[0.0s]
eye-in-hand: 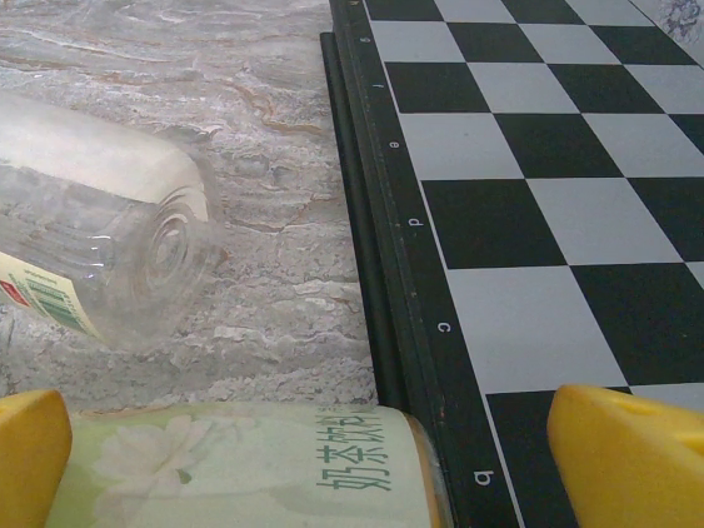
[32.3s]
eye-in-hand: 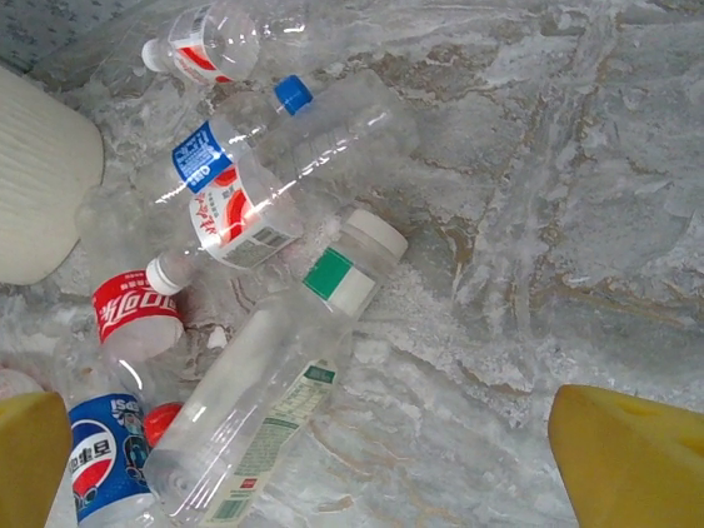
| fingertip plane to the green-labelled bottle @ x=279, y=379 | 135 millimetres |
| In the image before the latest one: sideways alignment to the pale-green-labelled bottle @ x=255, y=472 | 10 millimetres left |
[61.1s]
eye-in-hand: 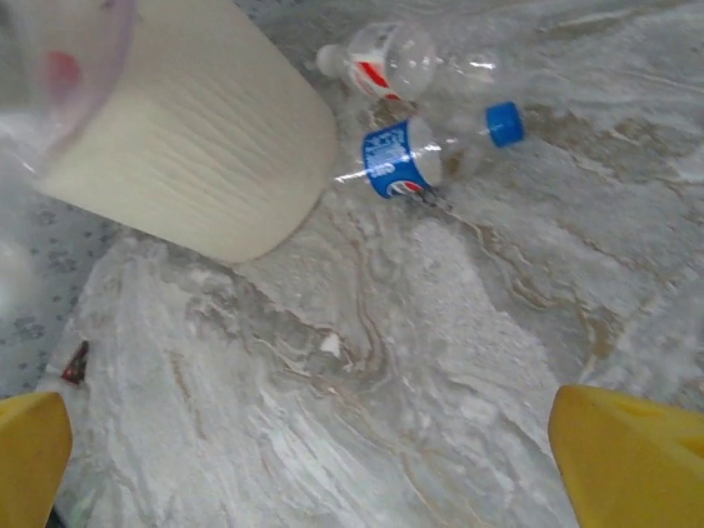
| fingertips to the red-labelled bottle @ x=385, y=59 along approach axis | 369 millimetres |
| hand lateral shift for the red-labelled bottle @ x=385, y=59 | 69 millimetres right |
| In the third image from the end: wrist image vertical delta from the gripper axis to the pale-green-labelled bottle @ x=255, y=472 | 8 millimetres down |
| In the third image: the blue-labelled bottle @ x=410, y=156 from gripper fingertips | 295 millimetres |
